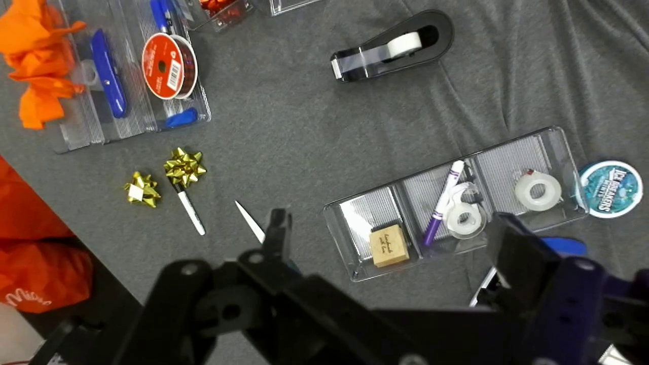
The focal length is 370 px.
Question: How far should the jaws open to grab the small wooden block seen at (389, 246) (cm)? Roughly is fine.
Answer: That'd be about 6 cm.

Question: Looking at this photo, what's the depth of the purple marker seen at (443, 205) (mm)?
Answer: The depth is 566 mm.

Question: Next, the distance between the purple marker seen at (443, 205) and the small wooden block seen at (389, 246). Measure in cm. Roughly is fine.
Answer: Looks like 10 cm.

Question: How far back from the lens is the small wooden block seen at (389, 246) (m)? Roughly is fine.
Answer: 0.57 m.

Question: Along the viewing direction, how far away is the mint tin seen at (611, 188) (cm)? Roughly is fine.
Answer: Maybe 51 cm.

